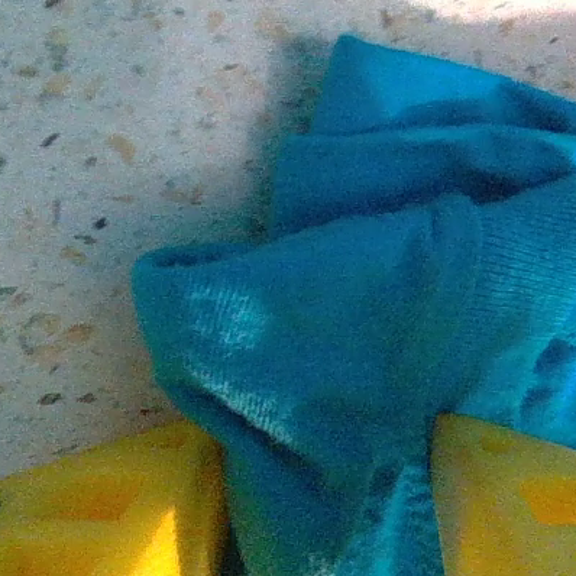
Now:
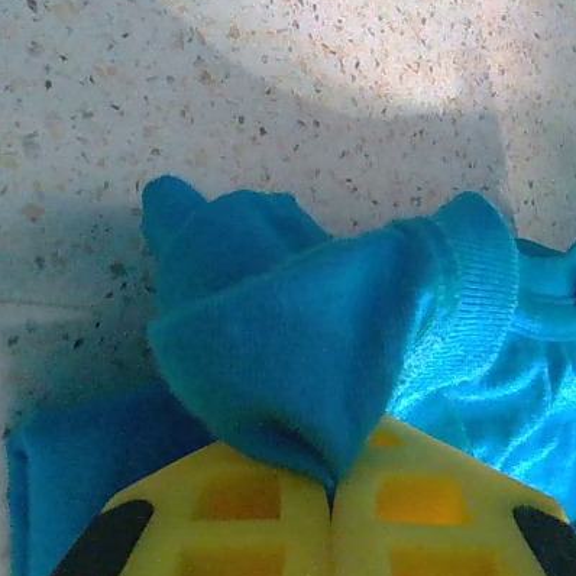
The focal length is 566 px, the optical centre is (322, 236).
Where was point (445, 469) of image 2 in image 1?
on the gripper
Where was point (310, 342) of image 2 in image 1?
moved
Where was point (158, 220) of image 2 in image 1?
moved
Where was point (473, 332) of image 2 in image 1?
moved
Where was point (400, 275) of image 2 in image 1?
moved
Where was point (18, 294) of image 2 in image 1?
moved
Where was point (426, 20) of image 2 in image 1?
out of view
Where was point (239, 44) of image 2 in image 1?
out of view
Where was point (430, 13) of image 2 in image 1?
out of view
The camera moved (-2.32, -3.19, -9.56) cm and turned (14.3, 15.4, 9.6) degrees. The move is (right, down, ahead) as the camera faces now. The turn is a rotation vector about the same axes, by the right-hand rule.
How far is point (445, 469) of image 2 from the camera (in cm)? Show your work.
Same point in image 1: it moves with the camera, so can't triangulate
Depth ≈ 7.0 cm
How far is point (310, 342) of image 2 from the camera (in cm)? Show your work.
Same point in image 1: it moved, so can't triangulate
Depth ≈ 7.7 cm
